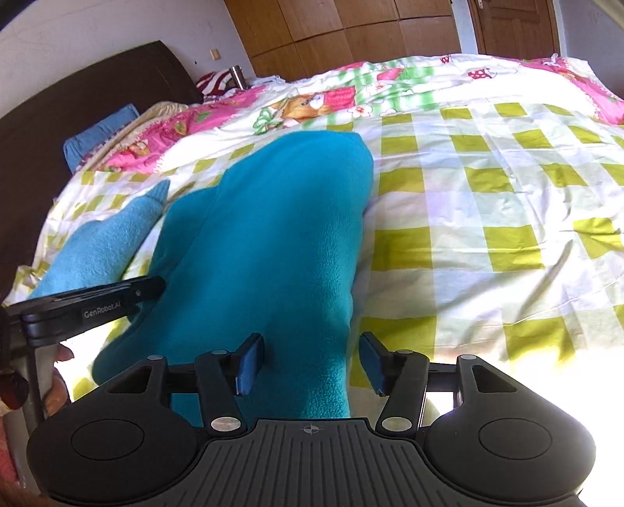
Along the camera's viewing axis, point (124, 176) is 26.6 in out.
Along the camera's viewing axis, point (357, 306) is 8.9 in out.
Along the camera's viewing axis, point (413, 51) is 64.1 in out.
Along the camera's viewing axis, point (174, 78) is 46.1 in out.
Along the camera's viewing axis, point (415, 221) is 11.1 in out.
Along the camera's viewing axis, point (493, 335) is 7.0 in out.
